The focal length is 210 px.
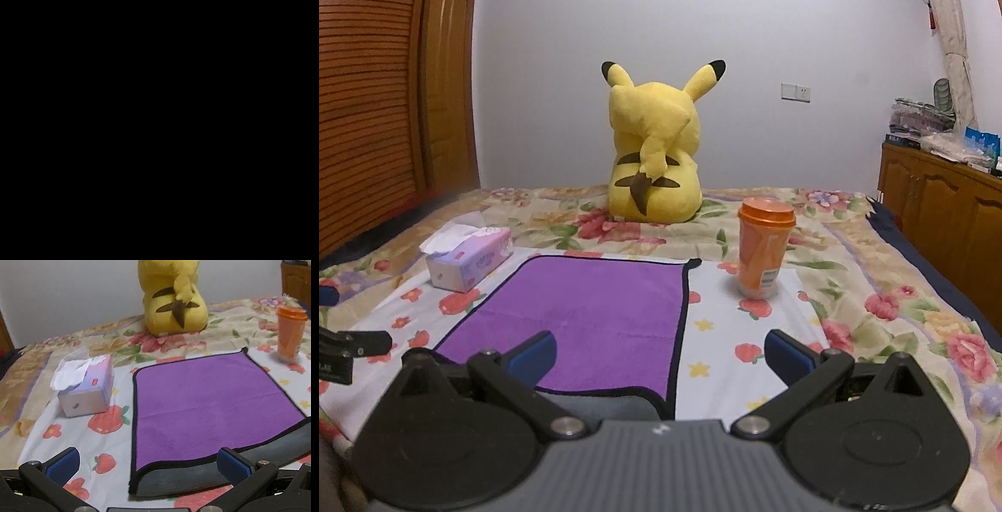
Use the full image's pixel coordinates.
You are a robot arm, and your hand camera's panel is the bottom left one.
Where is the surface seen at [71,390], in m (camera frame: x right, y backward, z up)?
(-0.156, -0.376, -0.006)

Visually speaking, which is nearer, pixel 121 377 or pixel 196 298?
pixel 121 377

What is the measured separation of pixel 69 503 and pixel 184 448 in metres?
0.251

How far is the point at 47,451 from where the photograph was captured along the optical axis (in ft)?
1.060

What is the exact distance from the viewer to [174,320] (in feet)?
2.286

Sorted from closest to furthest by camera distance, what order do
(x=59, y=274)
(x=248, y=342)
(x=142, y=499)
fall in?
(x=142, y=499)
(x=248, y=342)
(x=59, y=274)

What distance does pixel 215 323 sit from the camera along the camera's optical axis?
801 millimetres

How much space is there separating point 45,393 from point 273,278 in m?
2.053

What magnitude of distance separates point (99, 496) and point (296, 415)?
1.111 ft

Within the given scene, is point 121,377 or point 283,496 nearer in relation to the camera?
point 283,496

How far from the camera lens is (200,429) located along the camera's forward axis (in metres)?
0.323

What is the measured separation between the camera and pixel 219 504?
62 millimetres

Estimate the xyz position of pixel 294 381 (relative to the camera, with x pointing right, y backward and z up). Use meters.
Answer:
(0.303, -0.395, 0.014)

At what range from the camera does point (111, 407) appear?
0.409m

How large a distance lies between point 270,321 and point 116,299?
123.2 centimetres

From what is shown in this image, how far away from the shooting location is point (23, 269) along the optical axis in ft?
4.363

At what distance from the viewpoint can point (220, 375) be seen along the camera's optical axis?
0.446 m
